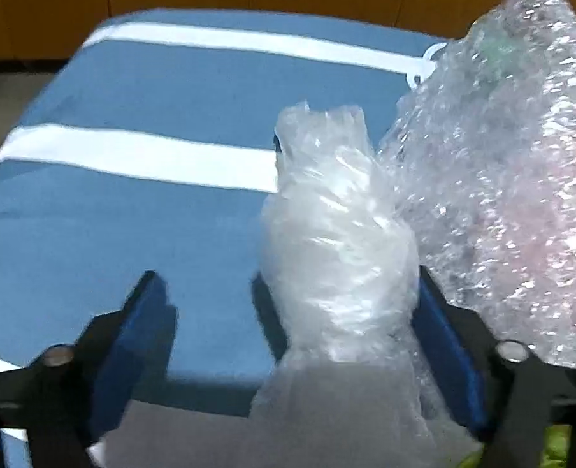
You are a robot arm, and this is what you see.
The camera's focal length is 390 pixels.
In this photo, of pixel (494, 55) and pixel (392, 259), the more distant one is pixel (494, 55).
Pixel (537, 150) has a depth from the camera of 10.9 cm.
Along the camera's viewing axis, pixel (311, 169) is 11.7 cm out.
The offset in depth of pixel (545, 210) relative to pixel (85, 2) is -69.1 cm.
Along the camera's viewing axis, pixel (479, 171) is 12.6 cm out.
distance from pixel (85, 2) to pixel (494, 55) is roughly 104.5 cm
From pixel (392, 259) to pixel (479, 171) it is 5.4 cm.
